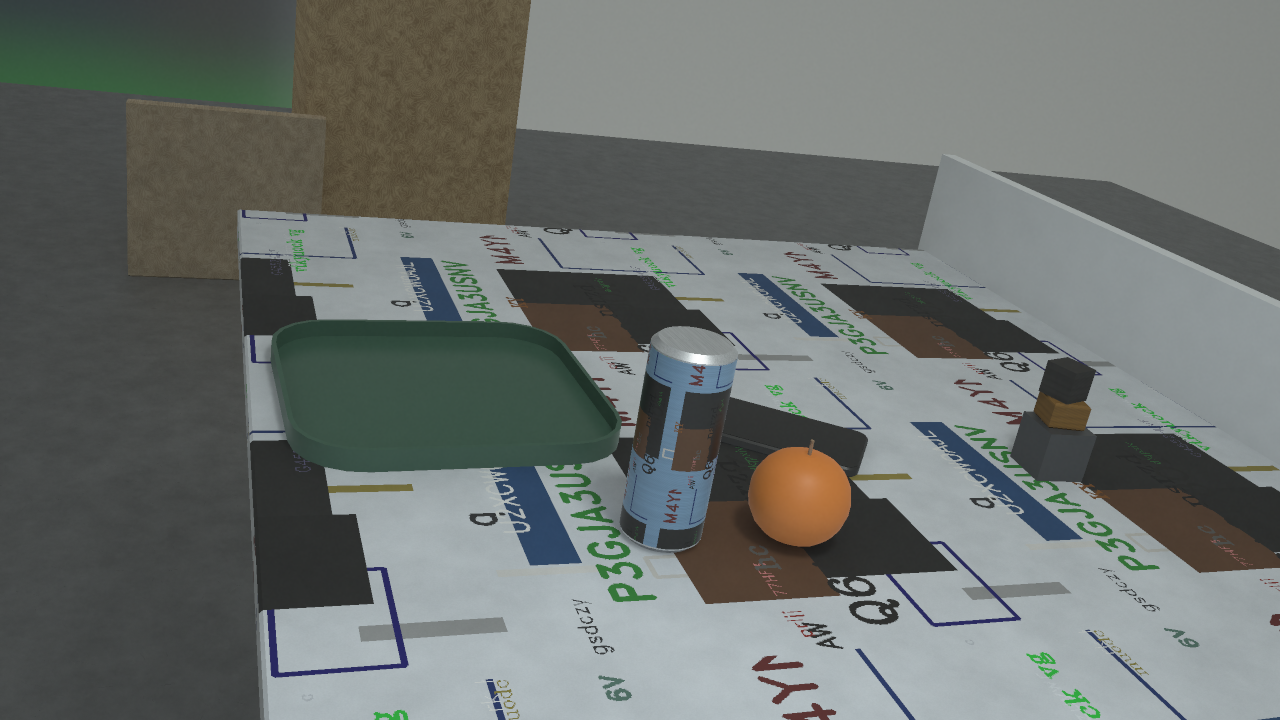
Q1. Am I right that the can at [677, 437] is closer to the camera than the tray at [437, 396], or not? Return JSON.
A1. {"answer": true}

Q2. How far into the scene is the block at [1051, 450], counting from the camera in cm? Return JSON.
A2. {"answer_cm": 89.3}

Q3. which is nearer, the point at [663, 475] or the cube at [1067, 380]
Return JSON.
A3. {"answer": "point at [663, 475]"}

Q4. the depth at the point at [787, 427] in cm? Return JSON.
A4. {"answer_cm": 90.1}

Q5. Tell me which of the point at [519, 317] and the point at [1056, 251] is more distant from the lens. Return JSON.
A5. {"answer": "point at [1056, 251]"}

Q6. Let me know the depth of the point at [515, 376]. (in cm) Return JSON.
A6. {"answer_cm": 92.3}

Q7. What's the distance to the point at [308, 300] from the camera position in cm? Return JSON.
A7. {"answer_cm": 101.3}

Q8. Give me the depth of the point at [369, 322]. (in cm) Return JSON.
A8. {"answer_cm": 94.8}

